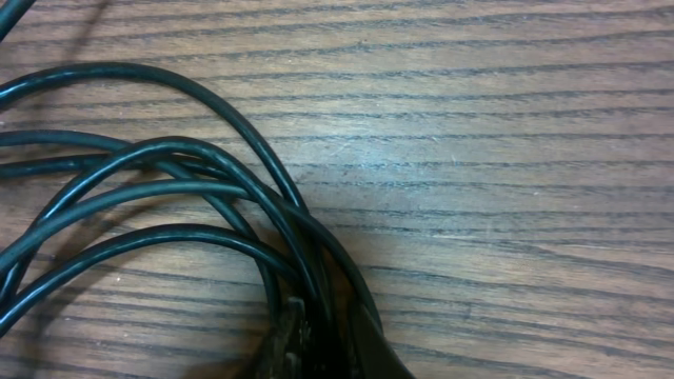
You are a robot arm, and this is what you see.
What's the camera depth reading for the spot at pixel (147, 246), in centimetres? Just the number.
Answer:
10.5
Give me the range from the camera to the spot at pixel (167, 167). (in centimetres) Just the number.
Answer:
10.2
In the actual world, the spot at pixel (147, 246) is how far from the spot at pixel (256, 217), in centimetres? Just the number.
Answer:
3.5
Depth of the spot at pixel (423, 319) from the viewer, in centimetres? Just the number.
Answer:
10.2
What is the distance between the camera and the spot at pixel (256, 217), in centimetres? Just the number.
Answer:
10.6
